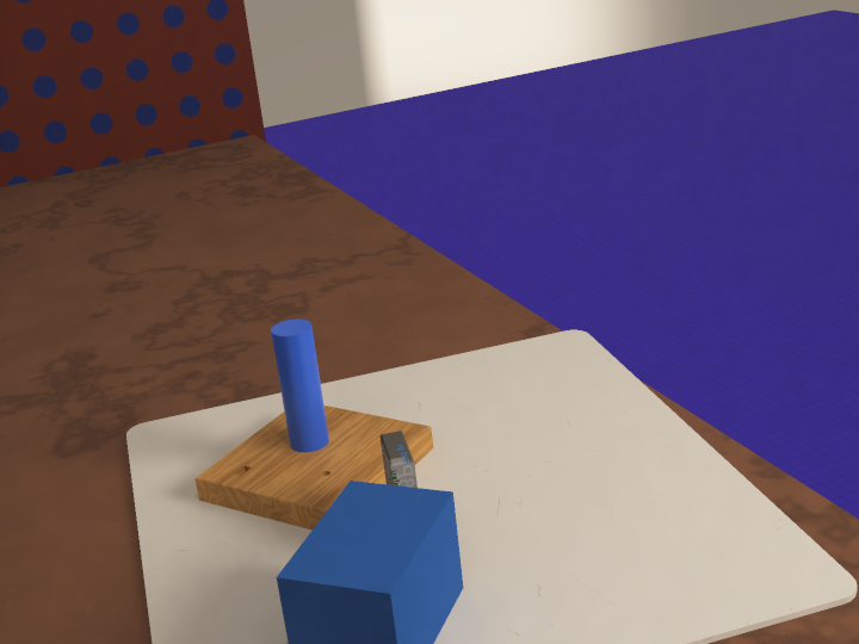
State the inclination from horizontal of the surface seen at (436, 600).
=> 90 deg
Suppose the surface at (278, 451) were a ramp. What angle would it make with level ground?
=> 0 deg
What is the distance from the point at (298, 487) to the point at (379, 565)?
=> 5 inches
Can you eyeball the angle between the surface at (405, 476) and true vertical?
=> 0 deg
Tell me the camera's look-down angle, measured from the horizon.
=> 24 deg
